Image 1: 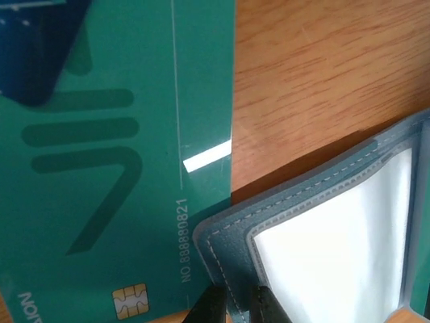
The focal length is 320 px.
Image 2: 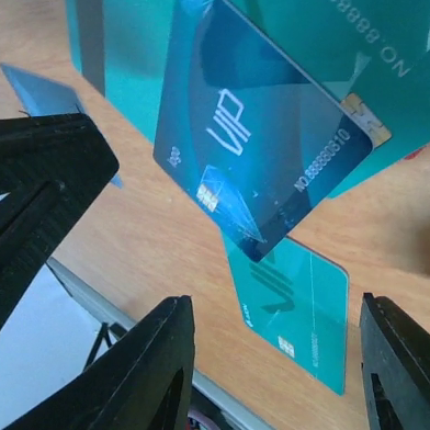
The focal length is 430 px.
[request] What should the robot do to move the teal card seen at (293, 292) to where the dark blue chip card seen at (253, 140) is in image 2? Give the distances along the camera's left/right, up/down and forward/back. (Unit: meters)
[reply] left by 0.012 meters / up by 0.050 meters / back by 0.040 meters
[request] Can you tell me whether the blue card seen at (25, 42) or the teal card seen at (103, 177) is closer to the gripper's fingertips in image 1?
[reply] the teal card
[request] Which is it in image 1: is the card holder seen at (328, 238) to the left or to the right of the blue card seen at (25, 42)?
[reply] right
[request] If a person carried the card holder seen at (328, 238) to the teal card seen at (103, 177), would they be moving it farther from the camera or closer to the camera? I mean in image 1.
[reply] closer
